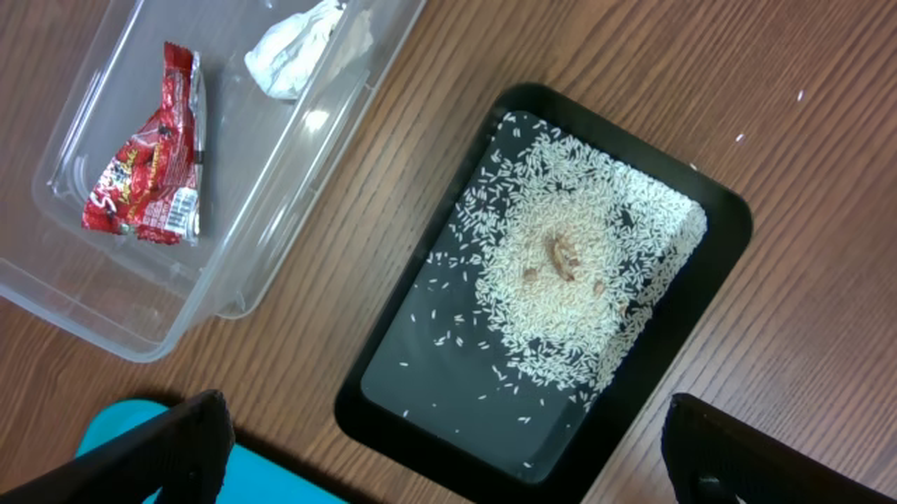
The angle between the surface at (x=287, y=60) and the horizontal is 40 degrees.
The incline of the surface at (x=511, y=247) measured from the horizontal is 0 degrees.
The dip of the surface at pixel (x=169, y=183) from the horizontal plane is 57 degrees.
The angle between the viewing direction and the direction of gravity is 8 degrees.
